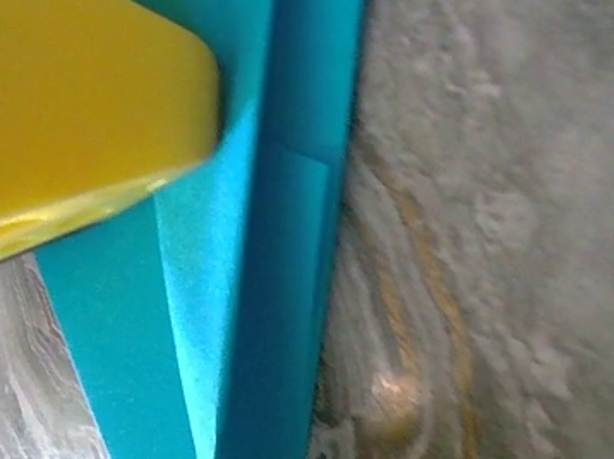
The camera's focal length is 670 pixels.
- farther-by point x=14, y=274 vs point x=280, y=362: 67 millimetres.
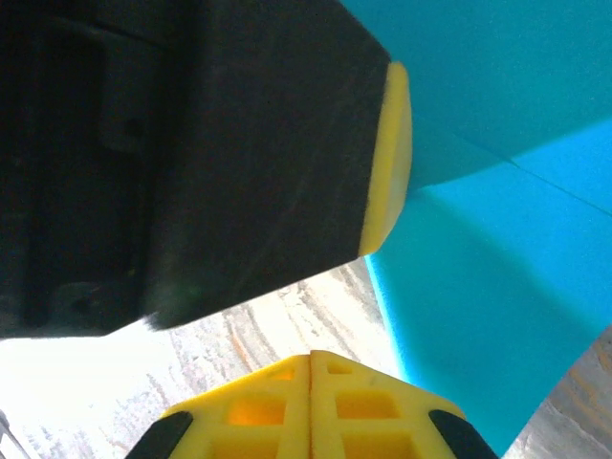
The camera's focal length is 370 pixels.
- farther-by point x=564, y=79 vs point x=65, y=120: 36 millimetres.
